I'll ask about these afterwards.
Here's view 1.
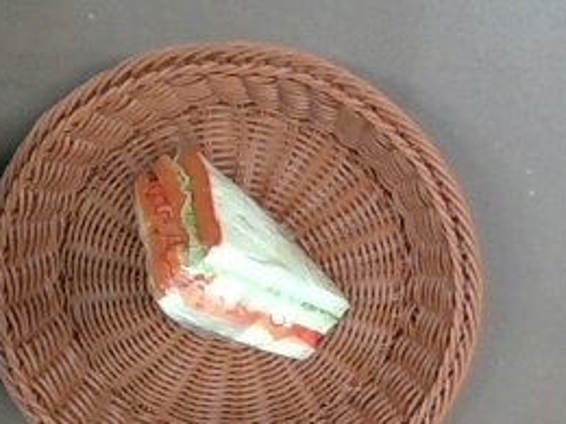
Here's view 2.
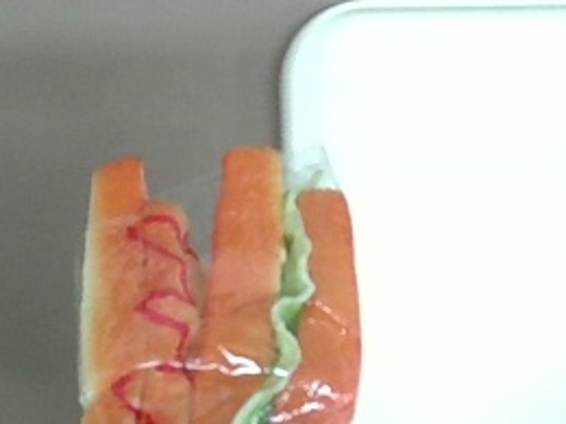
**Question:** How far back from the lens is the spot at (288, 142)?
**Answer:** 37.6 centimeters

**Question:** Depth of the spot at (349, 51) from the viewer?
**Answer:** 36.6 centimeters

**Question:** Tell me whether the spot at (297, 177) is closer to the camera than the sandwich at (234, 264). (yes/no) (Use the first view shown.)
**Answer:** no

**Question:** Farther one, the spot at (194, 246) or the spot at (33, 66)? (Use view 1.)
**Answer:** the spot at (33, 66)

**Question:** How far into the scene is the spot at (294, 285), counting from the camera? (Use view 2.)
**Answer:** 13.6 centimeters

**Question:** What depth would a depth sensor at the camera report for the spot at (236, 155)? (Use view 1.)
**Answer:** 51.4 centimeters

